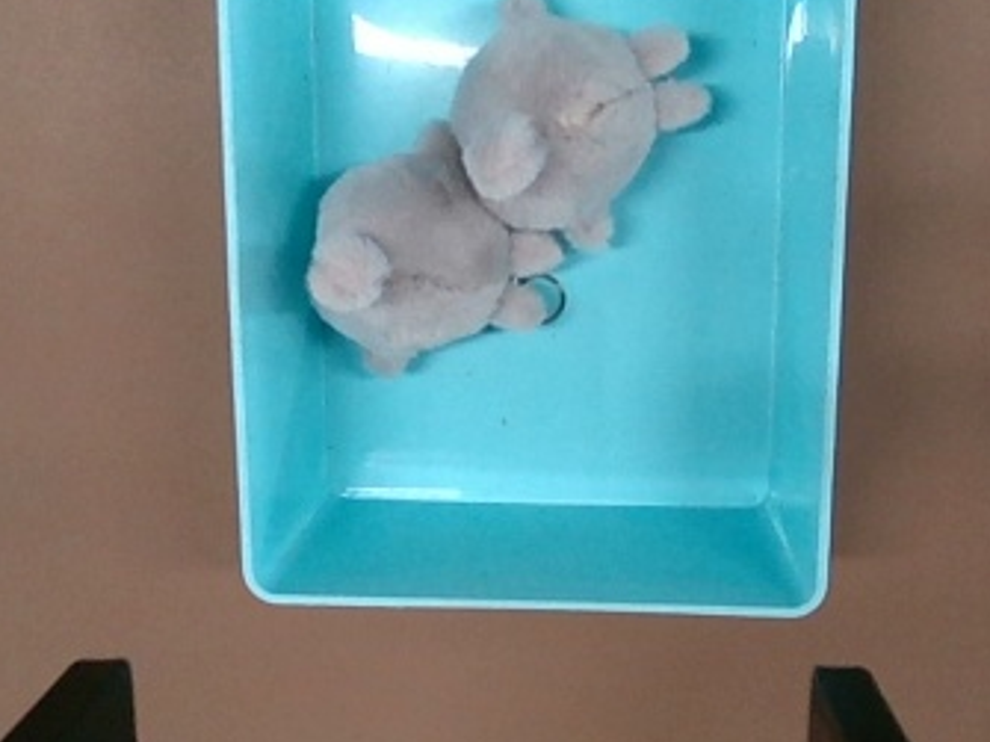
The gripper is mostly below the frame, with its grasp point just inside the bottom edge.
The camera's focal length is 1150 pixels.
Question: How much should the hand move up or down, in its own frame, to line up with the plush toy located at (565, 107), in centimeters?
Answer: Up 11.2 cm.

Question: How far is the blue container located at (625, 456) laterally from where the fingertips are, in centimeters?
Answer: Right 4.9 cm.

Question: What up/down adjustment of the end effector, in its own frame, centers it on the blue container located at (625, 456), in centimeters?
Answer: Down 5.0 cm.

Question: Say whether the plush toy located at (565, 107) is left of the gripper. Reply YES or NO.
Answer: NO.

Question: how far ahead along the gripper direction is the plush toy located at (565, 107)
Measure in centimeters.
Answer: 30.6 cm.

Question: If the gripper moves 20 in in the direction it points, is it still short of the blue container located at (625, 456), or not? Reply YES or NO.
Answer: NO.

